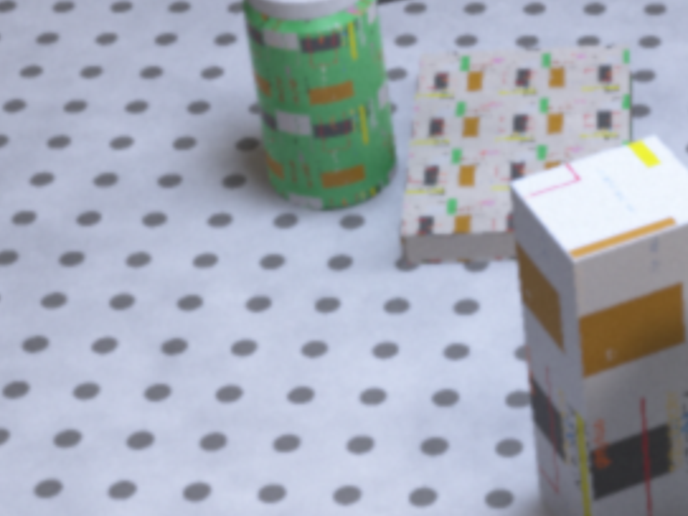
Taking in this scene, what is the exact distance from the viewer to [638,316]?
123.5 cm

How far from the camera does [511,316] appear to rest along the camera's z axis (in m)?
1.491

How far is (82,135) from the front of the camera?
1.685m

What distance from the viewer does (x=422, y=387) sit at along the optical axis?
4.758ft

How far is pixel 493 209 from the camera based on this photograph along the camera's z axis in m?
1.537

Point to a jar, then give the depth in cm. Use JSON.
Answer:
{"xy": [318, 72], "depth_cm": 152.8}
